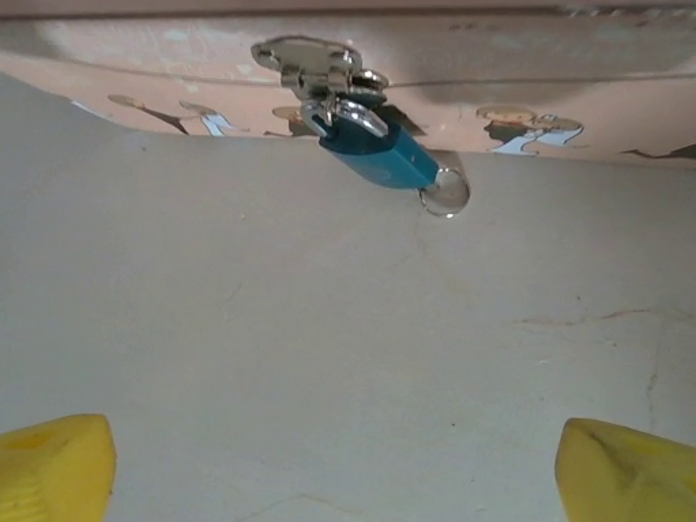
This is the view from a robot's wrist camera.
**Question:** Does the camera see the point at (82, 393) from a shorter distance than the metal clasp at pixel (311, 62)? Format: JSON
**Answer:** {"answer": false}

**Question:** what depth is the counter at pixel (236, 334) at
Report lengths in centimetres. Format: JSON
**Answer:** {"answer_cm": 18.9}

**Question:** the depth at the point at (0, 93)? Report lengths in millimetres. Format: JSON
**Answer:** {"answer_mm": 233}

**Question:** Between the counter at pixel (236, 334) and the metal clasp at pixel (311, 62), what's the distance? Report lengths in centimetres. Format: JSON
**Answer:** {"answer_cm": 10.9}

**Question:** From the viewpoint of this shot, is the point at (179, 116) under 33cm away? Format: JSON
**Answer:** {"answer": true}

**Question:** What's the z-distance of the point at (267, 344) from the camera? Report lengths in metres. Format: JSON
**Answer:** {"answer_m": 0.185}

